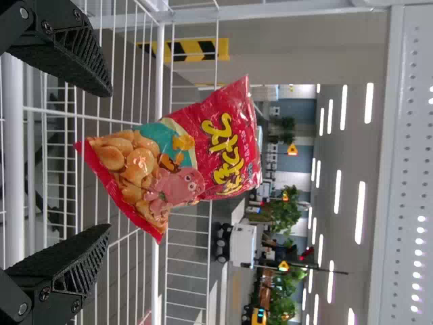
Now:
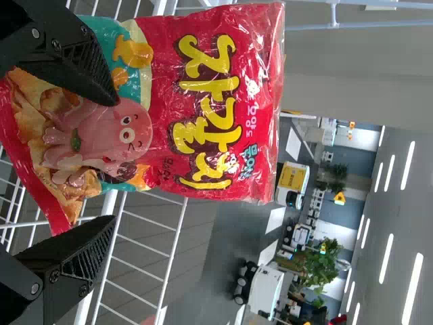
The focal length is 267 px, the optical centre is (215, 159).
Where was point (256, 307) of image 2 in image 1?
[237, 261]
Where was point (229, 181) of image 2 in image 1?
[241, 185]
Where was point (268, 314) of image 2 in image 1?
[249, 264]
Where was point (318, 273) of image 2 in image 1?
[284, 218]
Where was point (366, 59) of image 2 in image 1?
[296, 35]
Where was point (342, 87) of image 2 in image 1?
[280, 60]
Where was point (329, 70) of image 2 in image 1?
[267, 49]
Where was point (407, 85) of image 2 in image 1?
[331, 53]
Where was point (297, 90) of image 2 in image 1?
[242, 67]
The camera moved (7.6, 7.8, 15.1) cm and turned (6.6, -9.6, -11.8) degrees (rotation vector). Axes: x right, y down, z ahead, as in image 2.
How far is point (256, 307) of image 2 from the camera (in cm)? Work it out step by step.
Match in image 1: (237, 261)
Lens distortion: small
Corrected for the turn = (237, 261) rotated by (-6.6, 9.6, 11.8) degrees = (259, 308)
Disparity in x = 259 - 256 = 3 px, too small to triangulate
Estimated depth ≈ 419.3 cm
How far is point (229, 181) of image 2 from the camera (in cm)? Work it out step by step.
Match in image 1: (241, 185)
Lens distortion: small
Corrected for the turn = (241, 185) rotated by (-6.6, 9.6, 11.8) degrees = (279, 227)
Disparity in x = 279 - 229 = 50 px
Pixels from centre = 279 - 215 = 64 px
Depth = (focal length × move right - pixels from centre × move ahead) / disparity = (267 × 7.6 - 64 × 15.1) / 50 = (2029.2 - 966.4) / 50 = 1062.8 / 50 = 21.3 cm
